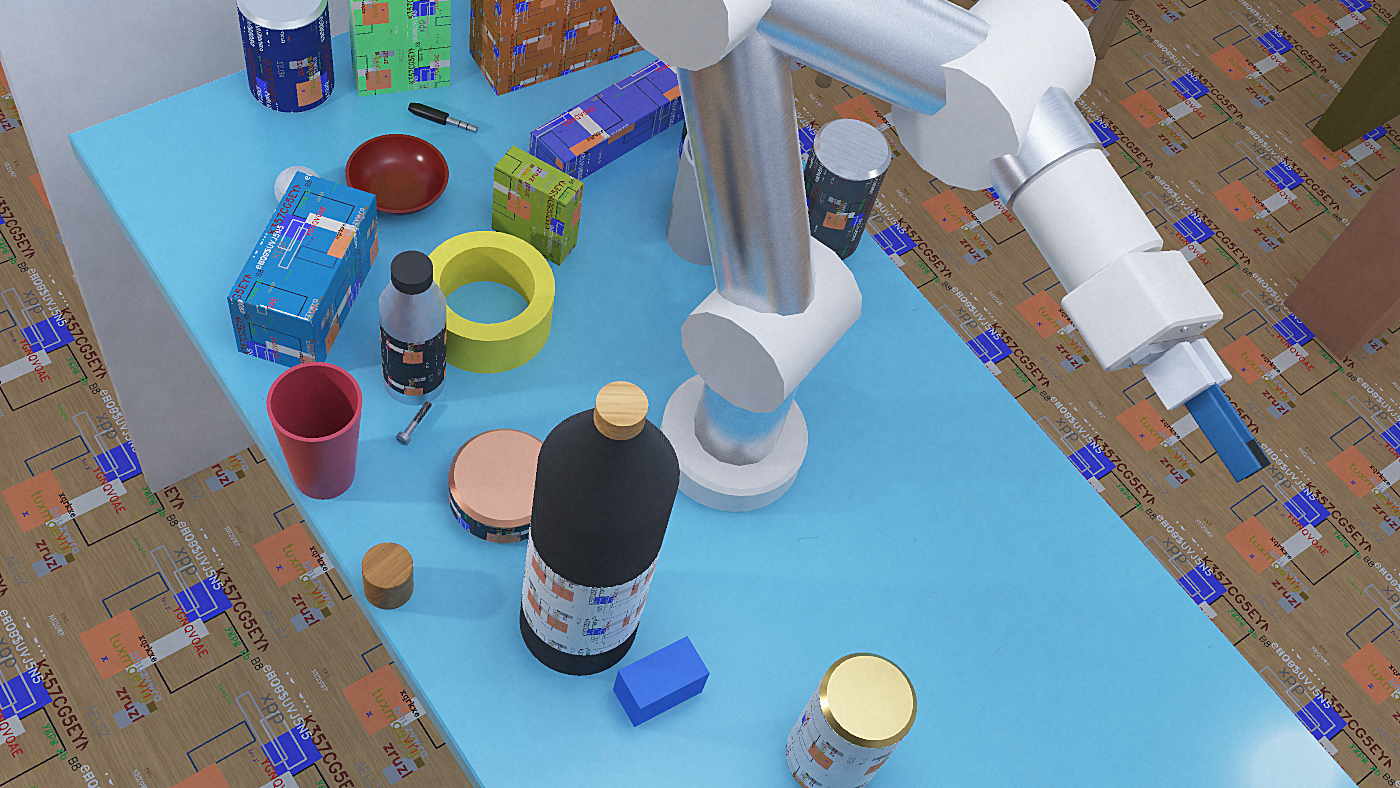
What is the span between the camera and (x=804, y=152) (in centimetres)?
250.7

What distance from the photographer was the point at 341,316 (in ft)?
3.957

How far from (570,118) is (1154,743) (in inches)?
27.82

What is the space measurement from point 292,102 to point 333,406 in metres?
0.341

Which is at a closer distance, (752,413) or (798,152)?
(798,152)

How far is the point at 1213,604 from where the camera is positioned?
2.166 metres

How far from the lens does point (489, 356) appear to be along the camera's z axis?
119.3cm

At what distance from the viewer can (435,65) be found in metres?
1.340

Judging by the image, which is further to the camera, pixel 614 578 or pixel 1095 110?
pixel 1095 110

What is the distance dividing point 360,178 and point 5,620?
0.966m

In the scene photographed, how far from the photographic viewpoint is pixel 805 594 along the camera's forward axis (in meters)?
1.153

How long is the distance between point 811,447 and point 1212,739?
38.0cm

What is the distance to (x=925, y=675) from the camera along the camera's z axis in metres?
1.132

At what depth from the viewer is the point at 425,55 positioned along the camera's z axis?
4.350ft

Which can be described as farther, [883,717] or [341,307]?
[341,307]

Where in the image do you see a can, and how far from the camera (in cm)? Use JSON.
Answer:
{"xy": [844, 182], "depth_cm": 122.9}

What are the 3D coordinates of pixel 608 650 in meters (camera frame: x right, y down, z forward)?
(-0.065, 0.182, 1.062)

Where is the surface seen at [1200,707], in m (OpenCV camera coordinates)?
(0.385, 0.241, 1.152)
